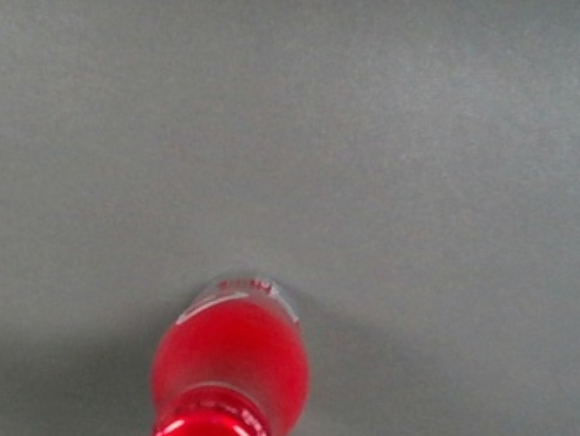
what depth is pixel <72, 152> at
Tell me briefly.
The camera is separated from pixel <72, 152> by 31.9 cm.
Does the bottle at <223, 403> lie farther from the camera than pixel <47, 395>?
no
Distance of pixel <145, 217> from the lens? Tell me briefly.
From where the picture was taken, pixel <145, 217> is about 32.0 cm away.
Distance from pixel <145, 217> to the bottle at <223, 403>? Tell me briefly.
As the crow flies, the bottle at <223, 403> to pixel <145, 217> is 18.8 cm.
Please report the distance between the lens and pixel <4, 37>. Tell me briefly.
The distance from the camera to pixel <4, 37> is 31.7 cm.
